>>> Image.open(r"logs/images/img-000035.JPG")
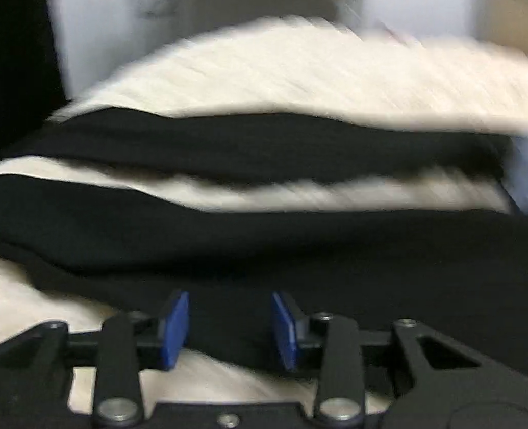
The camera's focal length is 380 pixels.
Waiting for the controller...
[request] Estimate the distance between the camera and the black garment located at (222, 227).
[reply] Estimated at 6.1 inches.
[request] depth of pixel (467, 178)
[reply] Roughly 9.9 inches.
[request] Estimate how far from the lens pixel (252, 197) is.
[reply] The depth is 8.0 inches.
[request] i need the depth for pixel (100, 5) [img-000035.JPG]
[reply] Pixel (100, 5) sits about 67.5 inches away.
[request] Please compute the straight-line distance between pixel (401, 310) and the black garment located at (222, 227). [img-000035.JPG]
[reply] Roughly 3.1 inches.
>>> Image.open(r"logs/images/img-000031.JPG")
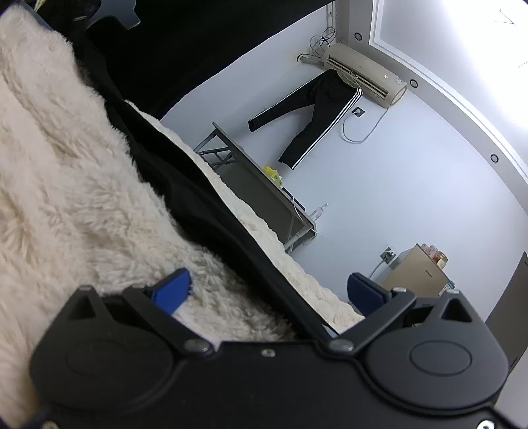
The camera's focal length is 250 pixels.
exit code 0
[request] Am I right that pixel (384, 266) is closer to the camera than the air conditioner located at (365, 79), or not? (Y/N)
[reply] Y
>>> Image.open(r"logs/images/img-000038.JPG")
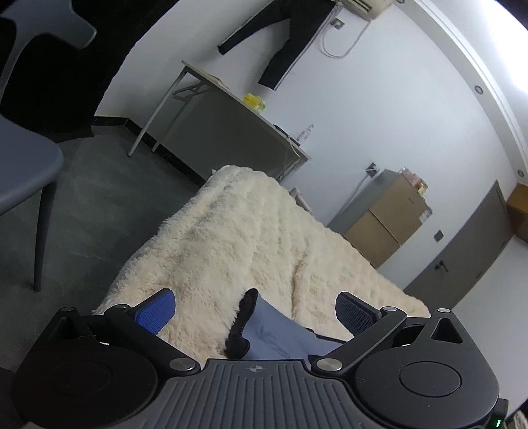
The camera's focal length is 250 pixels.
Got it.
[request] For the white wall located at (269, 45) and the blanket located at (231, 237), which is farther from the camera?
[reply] The white wall is deeper.
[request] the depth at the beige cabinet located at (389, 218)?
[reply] About 56.2 inches from the camera.
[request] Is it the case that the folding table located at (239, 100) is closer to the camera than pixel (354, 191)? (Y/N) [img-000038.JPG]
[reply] Y
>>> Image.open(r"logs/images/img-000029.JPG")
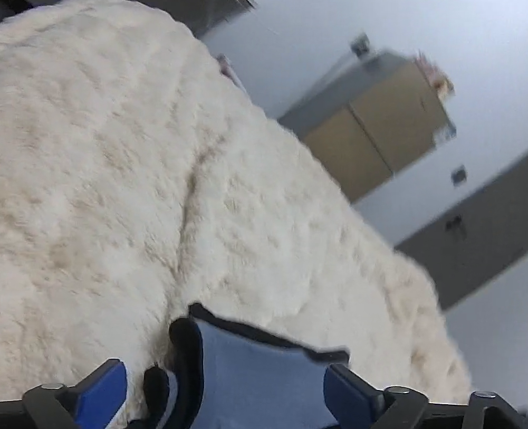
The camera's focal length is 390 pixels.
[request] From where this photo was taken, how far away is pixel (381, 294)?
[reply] Its depth is about 33.9 inches.
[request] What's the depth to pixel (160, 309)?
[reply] That's 9.0 inches.
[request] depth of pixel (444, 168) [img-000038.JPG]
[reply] Around 62.2 inches.
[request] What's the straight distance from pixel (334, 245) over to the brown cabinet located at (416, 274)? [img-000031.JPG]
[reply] About 24.8 inches apart.
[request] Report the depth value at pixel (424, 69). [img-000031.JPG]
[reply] Pixel (424, 69) sits about 62.6 inches away.
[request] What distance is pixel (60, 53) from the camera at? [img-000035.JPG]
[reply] Maybe 58.7 inches.
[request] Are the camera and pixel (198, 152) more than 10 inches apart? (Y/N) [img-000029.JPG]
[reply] Y
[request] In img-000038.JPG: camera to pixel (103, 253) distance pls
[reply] Estimated at 32.6 inches.
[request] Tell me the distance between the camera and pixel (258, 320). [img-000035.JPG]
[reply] Close to 5.3 inches.
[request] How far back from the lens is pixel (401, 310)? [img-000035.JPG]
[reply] Estimated at 5.4 inches.
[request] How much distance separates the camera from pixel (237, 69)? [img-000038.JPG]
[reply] It's about 60.4 inches away.
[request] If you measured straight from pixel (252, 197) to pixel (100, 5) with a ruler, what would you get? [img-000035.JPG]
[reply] roughly 82.1 inches
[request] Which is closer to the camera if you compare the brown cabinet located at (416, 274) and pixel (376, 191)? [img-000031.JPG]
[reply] The nearer one is the brown cabinet located at (416, 274).
